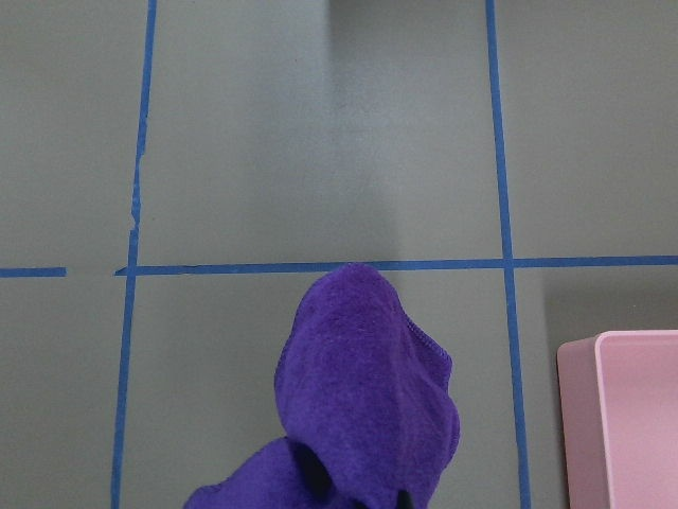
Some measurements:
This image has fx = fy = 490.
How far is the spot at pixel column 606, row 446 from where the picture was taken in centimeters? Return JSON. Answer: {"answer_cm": 39.0}
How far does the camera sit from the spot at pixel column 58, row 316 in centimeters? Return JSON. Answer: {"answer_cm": 51.8}
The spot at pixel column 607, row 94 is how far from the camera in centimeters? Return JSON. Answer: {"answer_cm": 54.9}
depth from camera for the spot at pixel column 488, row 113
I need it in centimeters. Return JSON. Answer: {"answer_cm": 54.9}
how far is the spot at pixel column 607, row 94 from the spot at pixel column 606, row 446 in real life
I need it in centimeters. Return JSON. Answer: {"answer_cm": 37.9}
